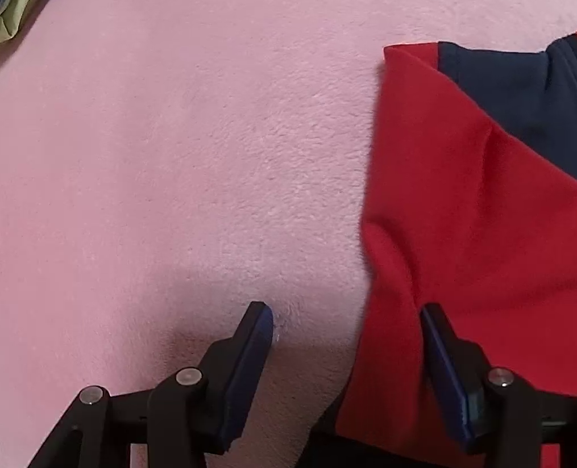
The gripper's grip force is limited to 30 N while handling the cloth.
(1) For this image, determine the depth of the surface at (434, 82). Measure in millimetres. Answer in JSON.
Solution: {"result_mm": 110}
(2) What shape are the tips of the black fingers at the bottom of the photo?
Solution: Narrow with rounded ends
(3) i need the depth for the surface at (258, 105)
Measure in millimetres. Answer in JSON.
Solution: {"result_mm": 128}
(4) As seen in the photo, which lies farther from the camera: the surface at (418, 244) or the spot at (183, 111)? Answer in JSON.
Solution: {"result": "spot at (183, 111)"}
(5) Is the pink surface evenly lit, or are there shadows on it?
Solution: There are soft shadows on it
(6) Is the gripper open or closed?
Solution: The gripper is open, with a wide gap between its fingers.
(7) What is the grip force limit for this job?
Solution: 30 N
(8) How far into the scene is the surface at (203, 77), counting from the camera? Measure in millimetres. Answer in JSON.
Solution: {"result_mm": 134}
